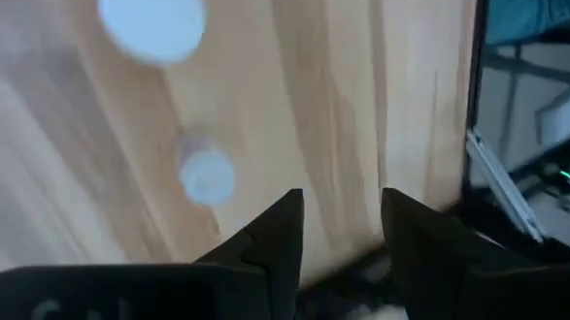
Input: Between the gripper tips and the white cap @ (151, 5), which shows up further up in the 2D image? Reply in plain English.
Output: The white cap @ (151, 5) is further up in the 2D image.
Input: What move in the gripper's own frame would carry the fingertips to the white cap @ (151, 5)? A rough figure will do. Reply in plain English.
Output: 9 cm left, 7 cm up and 6 cm forward from the fingertips.
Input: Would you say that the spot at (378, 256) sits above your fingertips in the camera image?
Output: No.
